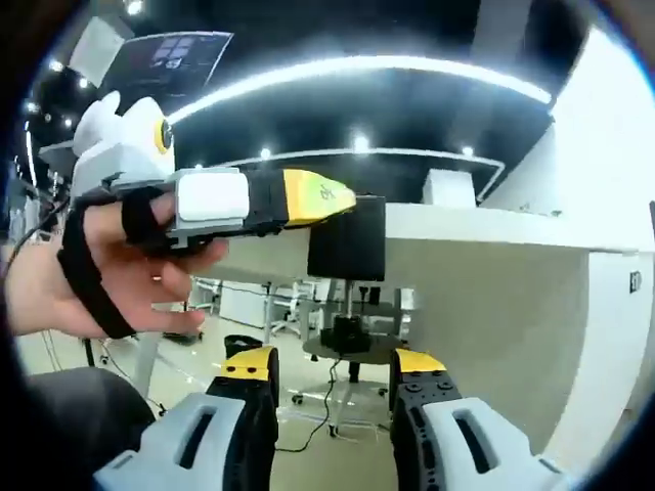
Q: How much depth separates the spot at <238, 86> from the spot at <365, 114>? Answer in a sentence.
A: The gap is 0.83m.
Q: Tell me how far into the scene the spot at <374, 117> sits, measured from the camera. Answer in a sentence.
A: That's 2.57m.
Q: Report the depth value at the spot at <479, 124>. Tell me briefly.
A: About 2.28m from the camera.
